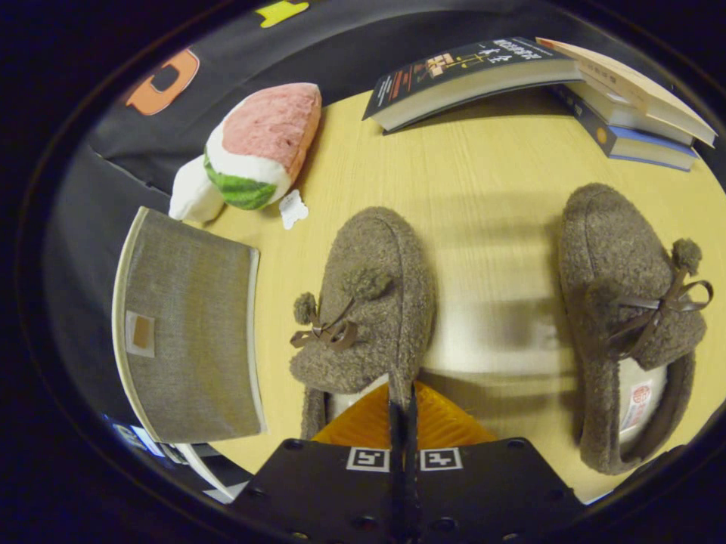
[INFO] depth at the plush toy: 22.9 cm
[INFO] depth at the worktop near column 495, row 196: 17.4 cm
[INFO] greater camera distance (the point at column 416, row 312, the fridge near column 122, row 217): can't see any fridge
